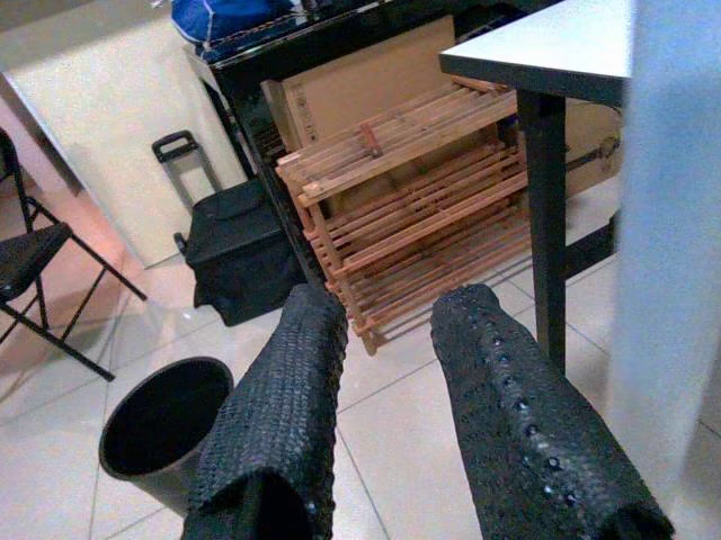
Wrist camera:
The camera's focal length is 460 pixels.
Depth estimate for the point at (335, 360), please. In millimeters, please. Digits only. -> 75
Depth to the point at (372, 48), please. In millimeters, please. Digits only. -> 1028
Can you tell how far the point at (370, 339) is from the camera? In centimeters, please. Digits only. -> 103.5
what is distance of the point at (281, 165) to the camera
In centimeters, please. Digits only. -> 98.7
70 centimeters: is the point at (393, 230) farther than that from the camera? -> yep
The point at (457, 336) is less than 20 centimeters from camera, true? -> yep
